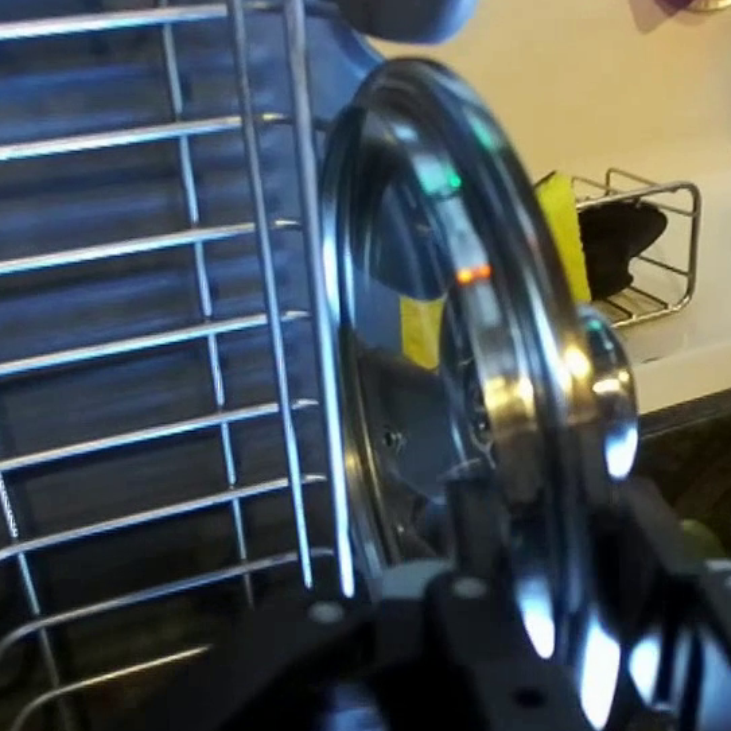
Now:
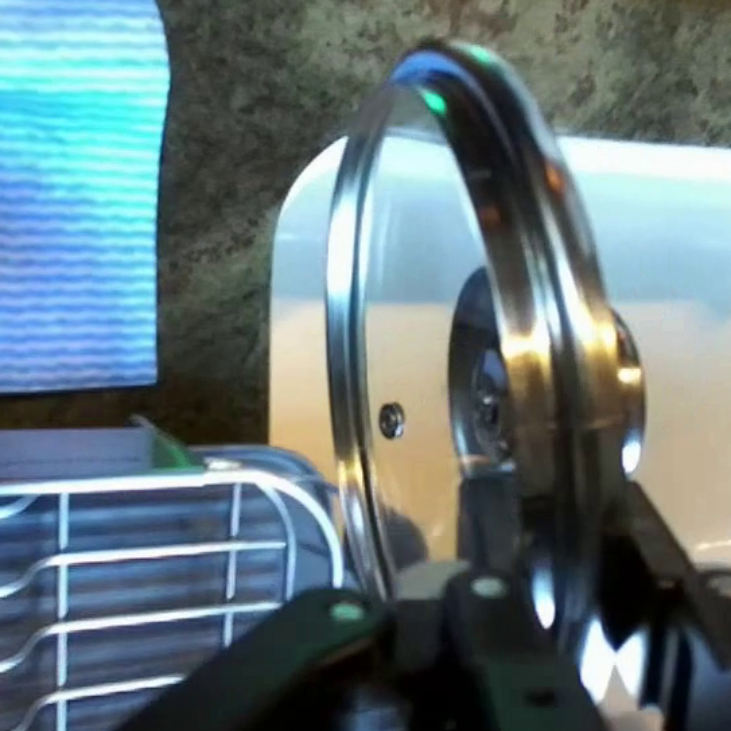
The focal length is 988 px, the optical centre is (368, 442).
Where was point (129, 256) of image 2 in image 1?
out of view
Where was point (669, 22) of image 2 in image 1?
out of view
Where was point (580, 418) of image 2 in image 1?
moved
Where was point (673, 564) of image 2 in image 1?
on the gripper
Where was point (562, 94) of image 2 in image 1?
out of view
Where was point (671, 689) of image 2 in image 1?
on the gripper
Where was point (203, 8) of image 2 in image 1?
out of view
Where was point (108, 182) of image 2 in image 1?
out of view
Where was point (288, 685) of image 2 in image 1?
on the gripper
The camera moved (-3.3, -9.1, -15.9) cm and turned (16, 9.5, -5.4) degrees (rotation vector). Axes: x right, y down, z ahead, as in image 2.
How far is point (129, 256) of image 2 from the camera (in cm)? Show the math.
In image 1: out of view, so can't triangulate
Estimated depth ≈ 42.8 cm
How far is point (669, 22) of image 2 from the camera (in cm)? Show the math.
In image 1: out of view, so can't triangulate
Estimated depth ≈ 53.7 cm
